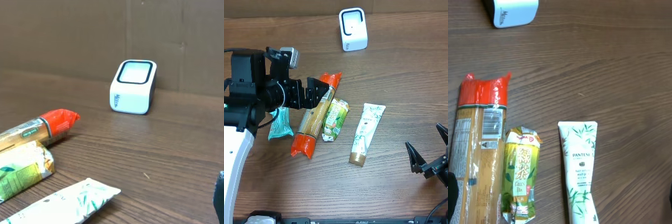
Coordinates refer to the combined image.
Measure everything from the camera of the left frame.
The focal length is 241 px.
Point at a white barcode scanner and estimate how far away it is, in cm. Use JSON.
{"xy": [132, 87], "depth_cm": 52.3}
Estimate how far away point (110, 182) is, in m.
0.36
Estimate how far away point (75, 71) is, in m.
0.80
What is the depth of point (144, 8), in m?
0.60
